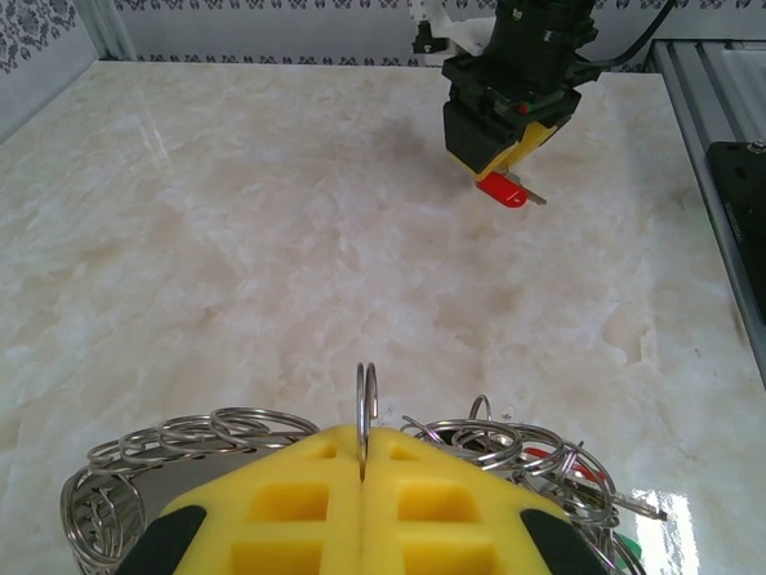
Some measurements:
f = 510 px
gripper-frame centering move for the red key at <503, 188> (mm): right: 117 / down: 53
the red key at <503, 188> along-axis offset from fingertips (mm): 342
